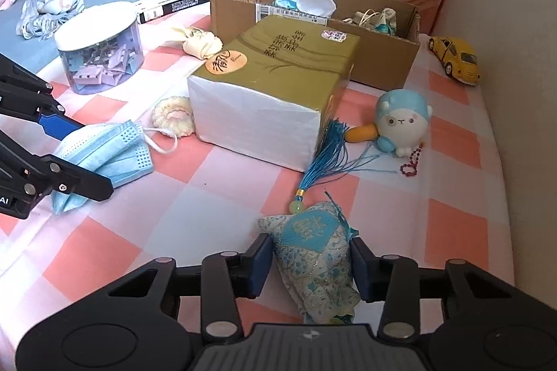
Q: Is it the round blue-and-white plush toy or the car that's closer to the camera? Reply in plain English.
A: Between the car and the round blue-and-white plush toy, the nearer to the camera turns out to be the round blue-and-white plush toy.
Q: Do you know how wide the round blue-and-white plush toy is? Reply in plain English.
A: The true width of the round blue-and-white plush toy is 1.7in.
Q: What is the direct line distance between the box located at (x=266, y=97) and the round blue-and-white plush toy located at (x=403, y=113)? Reply in plain English.
A: The distance separating the box located at (x=266, y=97) and the round blue-and-white plush toy located at (x=403, y=113) is roughly 4.2in.
Q: How far is the box located at (x=266, y=97) from where the picture was taken? Reply in plain English.
A: The camera's distance to the box located at (x=266, y=97) comes out to 6.9in.
